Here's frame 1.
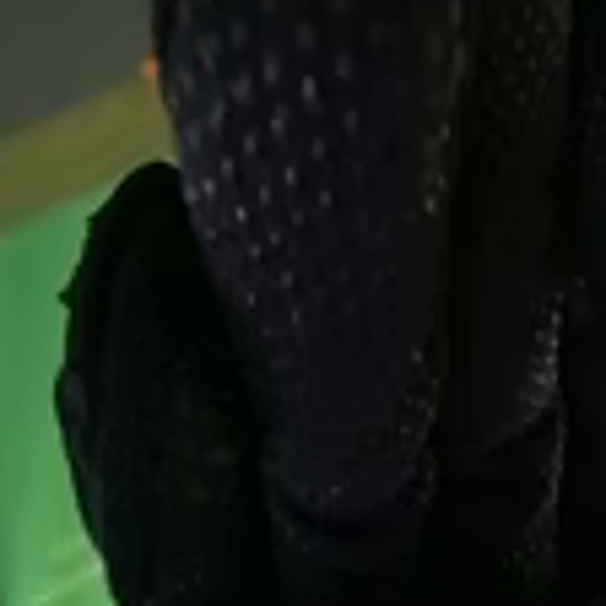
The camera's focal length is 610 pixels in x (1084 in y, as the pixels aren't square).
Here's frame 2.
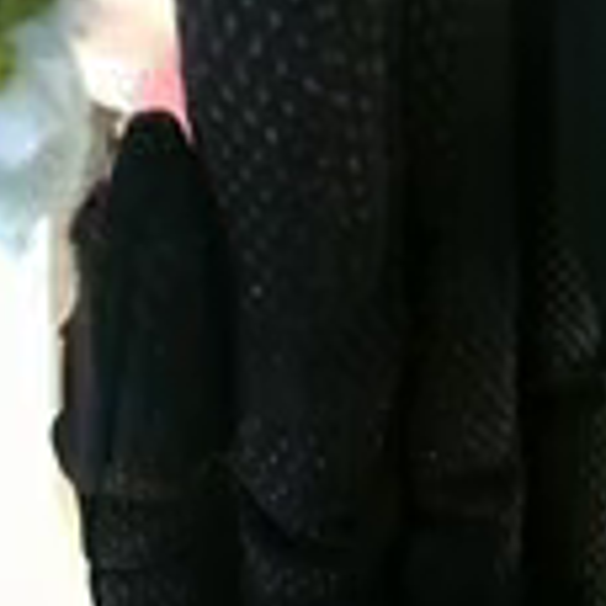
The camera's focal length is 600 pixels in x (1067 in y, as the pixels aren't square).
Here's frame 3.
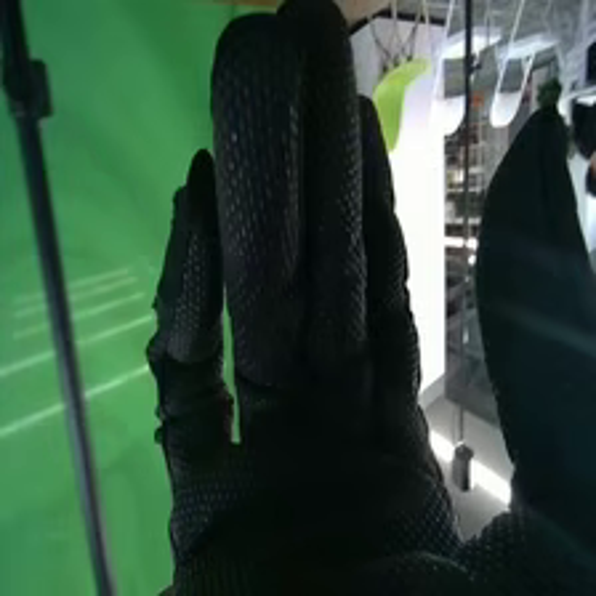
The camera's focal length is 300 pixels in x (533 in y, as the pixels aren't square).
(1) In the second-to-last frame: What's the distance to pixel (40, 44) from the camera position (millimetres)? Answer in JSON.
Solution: {"answer_mm": 157}
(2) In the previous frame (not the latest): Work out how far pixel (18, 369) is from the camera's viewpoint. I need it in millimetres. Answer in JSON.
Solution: {"answer_mm": 2920}
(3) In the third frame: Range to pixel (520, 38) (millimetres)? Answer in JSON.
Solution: {"answer_mm": 2503}
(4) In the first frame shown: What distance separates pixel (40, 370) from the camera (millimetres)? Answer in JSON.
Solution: {"answer_mm": 1332}
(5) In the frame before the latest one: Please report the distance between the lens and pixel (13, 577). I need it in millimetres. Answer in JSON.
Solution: {"answer_mm": 2922}
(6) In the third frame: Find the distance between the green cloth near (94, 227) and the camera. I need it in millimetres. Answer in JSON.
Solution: {"answer_mm": 1014}
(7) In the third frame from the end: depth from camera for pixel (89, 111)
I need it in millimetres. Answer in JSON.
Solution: {"answer_mm": 316}
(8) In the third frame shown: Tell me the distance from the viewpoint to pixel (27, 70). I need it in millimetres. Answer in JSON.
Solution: {"answer_mm": 299}
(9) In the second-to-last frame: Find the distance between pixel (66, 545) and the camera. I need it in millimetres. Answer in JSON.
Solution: {"answer_mm": 2927}
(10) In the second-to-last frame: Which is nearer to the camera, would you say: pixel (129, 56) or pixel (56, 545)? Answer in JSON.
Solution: {"answer": "pixel (129, 56)"}
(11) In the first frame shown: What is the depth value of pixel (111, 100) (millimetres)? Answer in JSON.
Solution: {"answer_mm": 315}
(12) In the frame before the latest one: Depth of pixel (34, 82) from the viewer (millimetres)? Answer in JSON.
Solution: {"answer_mm": 153}
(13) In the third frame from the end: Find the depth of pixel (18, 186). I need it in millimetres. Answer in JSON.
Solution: {"answer_mm": 360}
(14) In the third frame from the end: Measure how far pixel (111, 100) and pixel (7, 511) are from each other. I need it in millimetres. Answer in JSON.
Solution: {"answer_mm": 1156}
